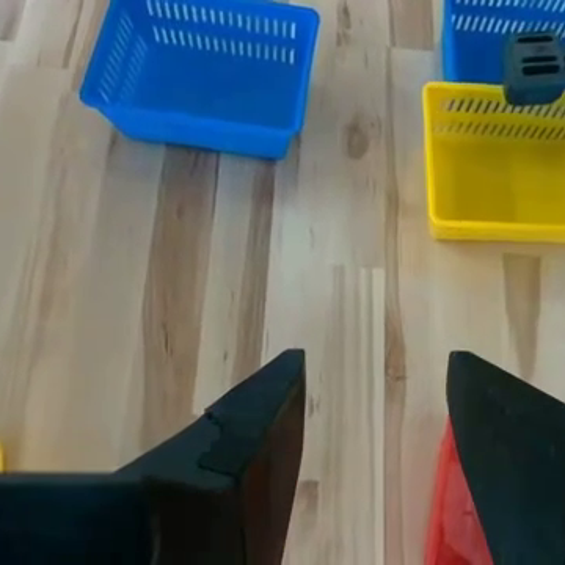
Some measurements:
To move the red basket seen at (455, 539) toward the middle of the image, do I slide it left or right?
Left.
Is the right half of the image free of the yellow basket seen at (515, 187)?
No.
